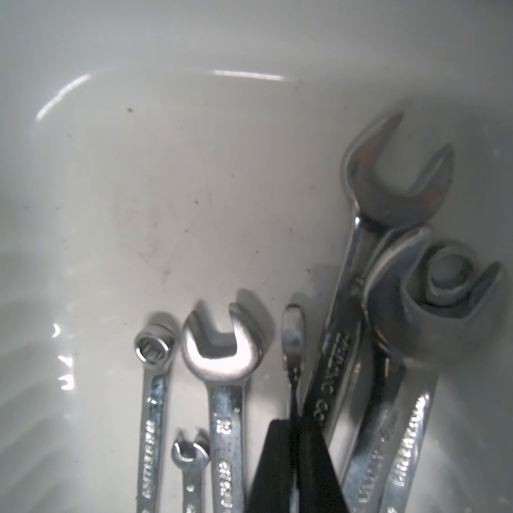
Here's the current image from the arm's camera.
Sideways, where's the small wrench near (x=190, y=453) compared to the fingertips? Left 38 millimeters.
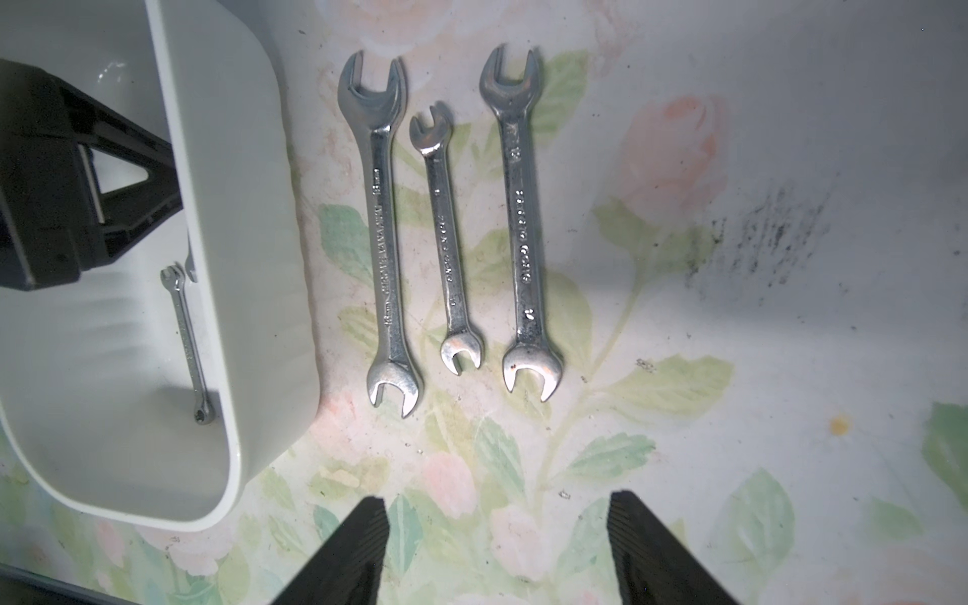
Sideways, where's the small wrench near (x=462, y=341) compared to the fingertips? Left 13 millimeters.
